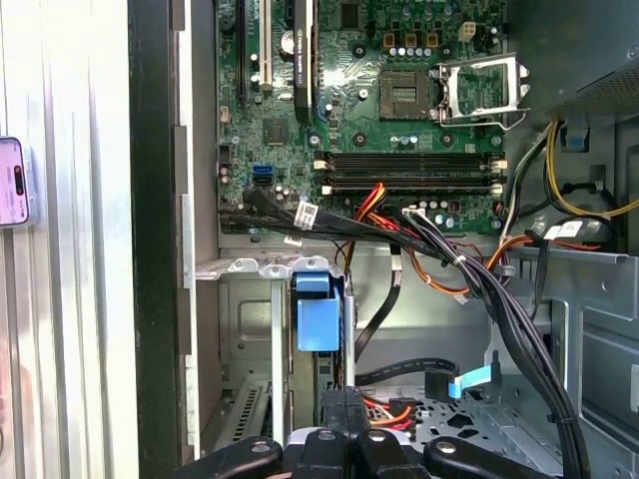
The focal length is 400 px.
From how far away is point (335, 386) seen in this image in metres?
0.21

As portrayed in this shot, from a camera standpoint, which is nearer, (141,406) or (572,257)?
(141,406)

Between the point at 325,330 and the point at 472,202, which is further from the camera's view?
the point at 472,202

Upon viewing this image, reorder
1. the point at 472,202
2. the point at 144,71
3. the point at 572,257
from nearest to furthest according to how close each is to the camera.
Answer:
the point at 144,71 → the point at 572,257 → the point at 472,202

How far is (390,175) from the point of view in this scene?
1.093 feet

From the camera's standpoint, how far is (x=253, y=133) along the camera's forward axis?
0.33 metres

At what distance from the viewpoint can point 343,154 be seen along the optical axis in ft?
1.08

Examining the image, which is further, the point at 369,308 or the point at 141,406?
the point at 369,308

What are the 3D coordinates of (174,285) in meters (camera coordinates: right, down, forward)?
(-0.066, 0.019, 0.182)

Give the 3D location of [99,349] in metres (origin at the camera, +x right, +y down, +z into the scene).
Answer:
(-0.196, 0.095, 0.353)

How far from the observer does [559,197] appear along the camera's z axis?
0.31 meters

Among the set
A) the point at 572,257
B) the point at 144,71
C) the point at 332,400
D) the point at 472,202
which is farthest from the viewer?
the point at 472,202

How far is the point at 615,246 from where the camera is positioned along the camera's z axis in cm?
28.5

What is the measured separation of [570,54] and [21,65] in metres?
0.44

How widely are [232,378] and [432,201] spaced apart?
0.766ft

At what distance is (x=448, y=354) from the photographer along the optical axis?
36.2cm

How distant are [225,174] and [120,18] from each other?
17.2 cm

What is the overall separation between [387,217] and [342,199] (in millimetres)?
44

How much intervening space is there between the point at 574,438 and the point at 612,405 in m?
0.03

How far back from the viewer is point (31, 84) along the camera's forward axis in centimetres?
34.2

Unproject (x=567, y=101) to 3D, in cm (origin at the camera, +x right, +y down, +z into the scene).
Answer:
(17.5, -10.0, 27.5)

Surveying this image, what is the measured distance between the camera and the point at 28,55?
341 mm

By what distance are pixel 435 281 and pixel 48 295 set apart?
0.35 m
